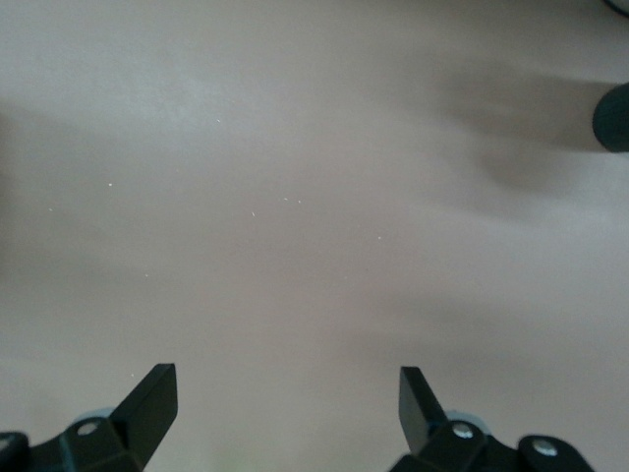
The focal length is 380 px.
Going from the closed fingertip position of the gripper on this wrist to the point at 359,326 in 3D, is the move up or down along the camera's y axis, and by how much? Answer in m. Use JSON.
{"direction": "down", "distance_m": 0.080}

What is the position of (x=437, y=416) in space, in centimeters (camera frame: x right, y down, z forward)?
(3.6, 5.4, 11.3)

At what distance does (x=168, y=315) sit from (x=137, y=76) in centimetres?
36.1

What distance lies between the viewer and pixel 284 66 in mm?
538

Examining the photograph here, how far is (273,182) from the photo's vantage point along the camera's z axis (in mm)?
564

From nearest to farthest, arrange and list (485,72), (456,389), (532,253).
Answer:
1. (485,72)
2. (532,253)
3. (456,389)

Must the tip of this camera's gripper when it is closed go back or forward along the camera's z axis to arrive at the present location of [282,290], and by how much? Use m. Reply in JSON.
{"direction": "forward", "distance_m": 0.425}

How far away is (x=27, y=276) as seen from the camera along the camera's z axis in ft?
1.96

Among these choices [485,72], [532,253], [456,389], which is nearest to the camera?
[485,72]

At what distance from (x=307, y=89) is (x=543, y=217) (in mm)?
394

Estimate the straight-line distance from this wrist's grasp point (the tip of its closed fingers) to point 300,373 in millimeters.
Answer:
473

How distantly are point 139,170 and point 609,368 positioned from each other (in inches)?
31.08

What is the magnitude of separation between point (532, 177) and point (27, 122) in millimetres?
750

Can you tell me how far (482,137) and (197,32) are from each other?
0.43m

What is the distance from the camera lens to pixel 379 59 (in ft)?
1.75

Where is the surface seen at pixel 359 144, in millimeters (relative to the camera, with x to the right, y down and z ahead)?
(61, -135, 552)

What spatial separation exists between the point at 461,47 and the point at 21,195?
68.7cm

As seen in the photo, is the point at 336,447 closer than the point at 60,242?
No

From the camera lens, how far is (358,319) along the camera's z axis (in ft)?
1.94

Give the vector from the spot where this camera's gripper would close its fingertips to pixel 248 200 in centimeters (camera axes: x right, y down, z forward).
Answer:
(-9.2, -11.6, 40.5)

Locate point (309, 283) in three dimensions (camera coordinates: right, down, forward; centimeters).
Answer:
(-1.2, 7.1, 58.6)

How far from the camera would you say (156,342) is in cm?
60.8

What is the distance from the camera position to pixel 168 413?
0.462 feet

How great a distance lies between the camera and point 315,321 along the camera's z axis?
1.952ft

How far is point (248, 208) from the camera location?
57.1 centimetres

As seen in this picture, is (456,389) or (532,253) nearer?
(532,253)

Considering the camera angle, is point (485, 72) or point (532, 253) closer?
point (485, 72)
